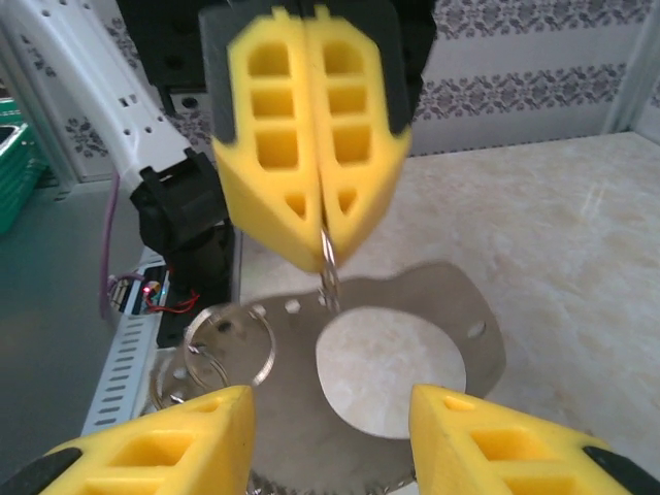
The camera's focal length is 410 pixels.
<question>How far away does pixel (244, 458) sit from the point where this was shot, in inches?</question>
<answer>Pixel (244, 458) sits about 3.4 in away.</answer>
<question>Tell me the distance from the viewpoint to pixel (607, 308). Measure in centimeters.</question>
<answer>It's roughly 41.3 cm from the lens.</answer>
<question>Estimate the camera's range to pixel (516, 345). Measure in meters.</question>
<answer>It's about 0.385 m away.</answer>
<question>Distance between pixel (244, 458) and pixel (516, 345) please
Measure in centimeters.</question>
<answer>Best guess: 36.0 cm.</answer>
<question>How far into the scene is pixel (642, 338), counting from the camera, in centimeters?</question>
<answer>Around 38.3 cm.</answer>
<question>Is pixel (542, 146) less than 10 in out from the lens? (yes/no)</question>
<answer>no</answer>
